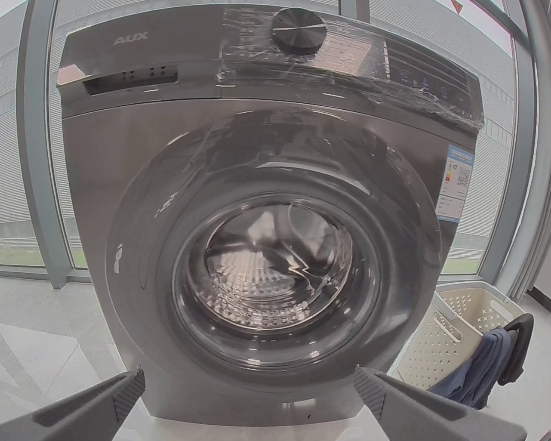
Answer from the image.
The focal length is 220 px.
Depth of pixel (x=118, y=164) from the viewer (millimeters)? ~231 mm
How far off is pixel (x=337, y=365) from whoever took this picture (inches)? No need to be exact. ~13 in
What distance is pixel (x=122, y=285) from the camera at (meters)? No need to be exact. ~0.24 m
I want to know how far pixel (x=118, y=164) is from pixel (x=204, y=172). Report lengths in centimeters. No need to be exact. ~11 cm
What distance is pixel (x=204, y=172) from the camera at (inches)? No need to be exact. ~10 in
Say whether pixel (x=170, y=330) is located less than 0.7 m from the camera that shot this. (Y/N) Y
